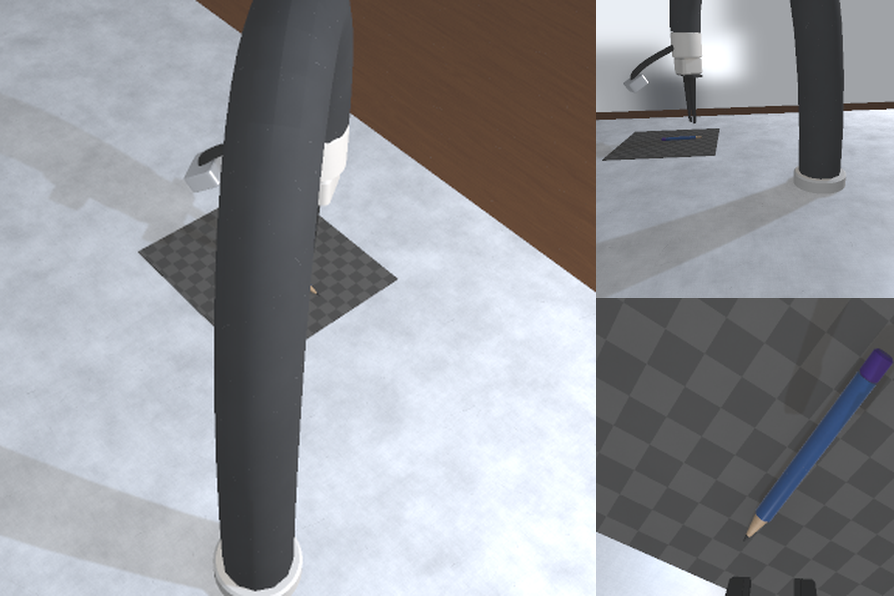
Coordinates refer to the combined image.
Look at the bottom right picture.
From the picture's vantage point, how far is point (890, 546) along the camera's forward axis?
7.74 inches

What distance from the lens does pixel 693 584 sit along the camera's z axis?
0.23 metres

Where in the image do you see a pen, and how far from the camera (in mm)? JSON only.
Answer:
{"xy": [822, 437], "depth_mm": 158}

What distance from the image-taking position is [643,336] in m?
0.15

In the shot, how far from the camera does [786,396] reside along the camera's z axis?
0.16 meters

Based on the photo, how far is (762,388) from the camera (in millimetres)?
159

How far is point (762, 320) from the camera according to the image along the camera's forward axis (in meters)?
0.14
